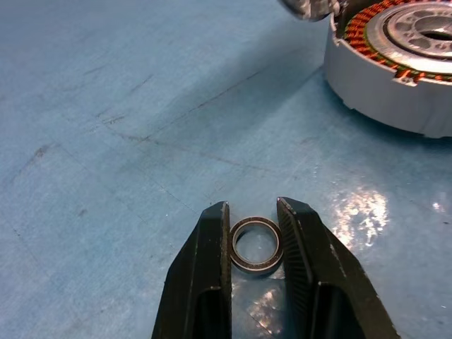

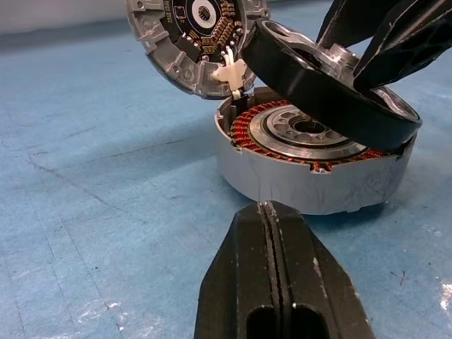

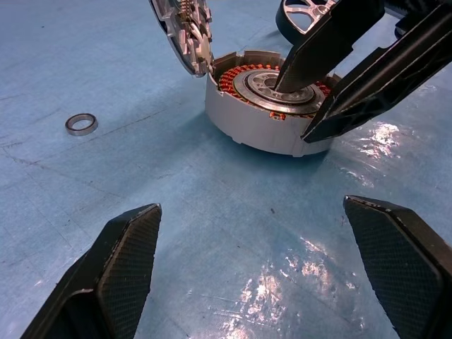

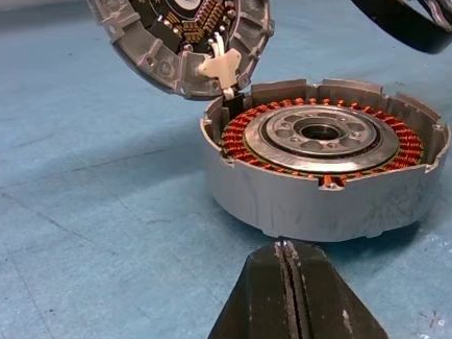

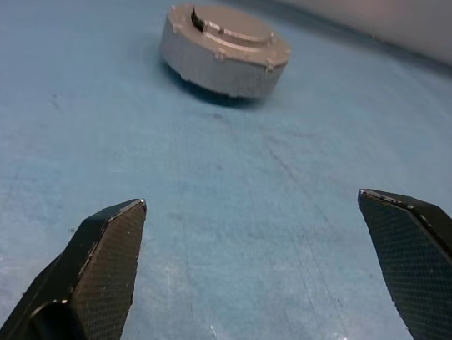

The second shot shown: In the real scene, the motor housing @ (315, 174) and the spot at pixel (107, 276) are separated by 8.7 cm, point to point.
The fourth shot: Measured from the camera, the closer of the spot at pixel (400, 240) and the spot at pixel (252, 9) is the spot at pixel (400, 240).
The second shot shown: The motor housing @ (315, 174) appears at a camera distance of 13.0 cm.
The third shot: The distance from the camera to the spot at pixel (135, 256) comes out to 7.9 cm.
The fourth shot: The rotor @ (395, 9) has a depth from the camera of 18.1 cm.
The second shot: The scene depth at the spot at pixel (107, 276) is 12.6 cm.
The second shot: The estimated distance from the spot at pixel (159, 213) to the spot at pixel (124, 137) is 8.4 cm.
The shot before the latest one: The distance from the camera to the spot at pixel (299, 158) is 14.4 cm.
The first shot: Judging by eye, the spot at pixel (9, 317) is 9.9 cm from the camera.
